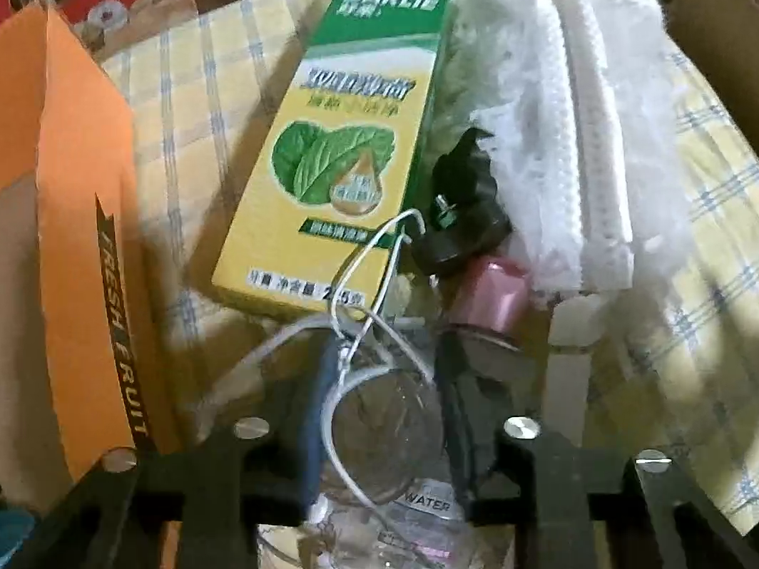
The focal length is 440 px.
Input: Hooking the orange cardboard box at (13, 192) and towing it rightward across the picture would take it which way, toward the centre or away from the centre?
Output: toward the centre
Input: Right or left: which direction should I push the orange cardboard box at (13, 192) to close its gap with the photo's centre line?
Output: right
